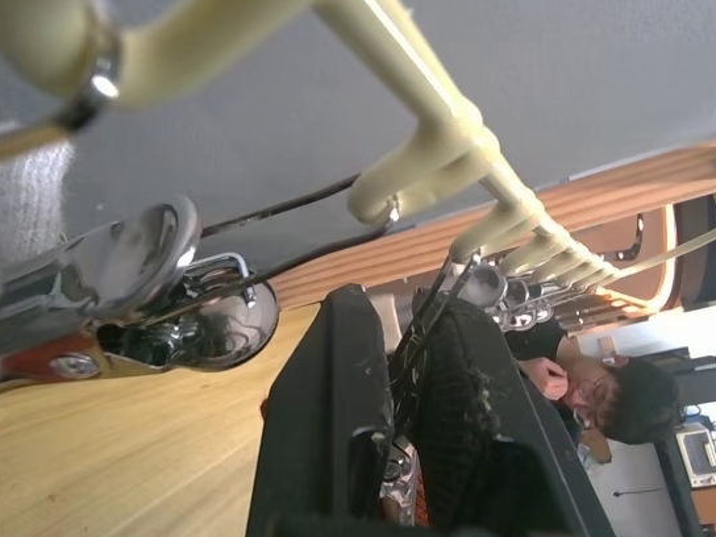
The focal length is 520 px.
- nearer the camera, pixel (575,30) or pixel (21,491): Pixel (21,491).
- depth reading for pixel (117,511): 11.6 inches.
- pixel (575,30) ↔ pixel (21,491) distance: 20.2 inches.
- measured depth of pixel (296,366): 2.9 inches.
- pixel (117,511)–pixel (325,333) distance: 11.2 inches.
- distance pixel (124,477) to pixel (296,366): 11.4 inches.
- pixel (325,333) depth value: 3.1 inches.
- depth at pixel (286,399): 2.7 inches.
